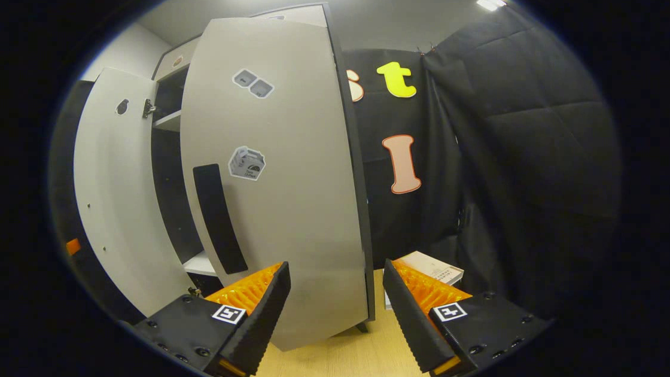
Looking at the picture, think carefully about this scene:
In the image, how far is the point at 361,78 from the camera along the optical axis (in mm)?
795

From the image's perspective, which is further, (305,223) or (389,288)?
(305,223)

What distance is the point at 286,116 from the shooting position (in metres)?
0.25

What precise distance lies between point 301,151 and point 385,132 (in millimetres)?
632

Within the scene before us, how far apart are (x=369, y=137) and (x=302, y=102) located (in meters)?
0.57

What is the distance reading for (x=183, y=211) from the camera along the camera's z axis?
443mm

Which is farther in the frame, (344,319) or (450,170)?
(450,170)

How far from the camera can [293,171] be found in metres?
0.26

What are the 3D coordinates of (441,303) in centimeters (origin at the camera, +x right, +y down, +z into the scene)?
(5.7, 7.0, 7.2)

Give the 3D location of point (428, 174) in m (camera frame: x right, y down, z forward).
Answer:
(0.443, -0.074, 0.831)

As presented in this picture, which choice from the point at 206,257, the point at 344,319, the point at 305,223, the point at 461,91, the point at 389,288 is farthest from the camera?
the point at 461,91

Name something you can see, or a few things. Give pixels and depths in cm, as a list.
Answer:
- pale box (430, 270): 54.8 cm

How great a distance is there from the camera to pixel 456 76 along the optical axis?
61.0 cm

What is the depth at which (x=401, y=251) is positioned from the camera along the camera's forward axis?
2.732ft

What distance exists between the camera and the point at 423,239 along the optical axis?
855mm

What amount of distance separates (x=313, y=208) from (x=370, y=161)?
556mm

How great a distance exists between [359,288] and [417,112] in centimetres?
88.5

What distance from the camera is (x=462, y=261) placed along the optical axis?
2.433 ft
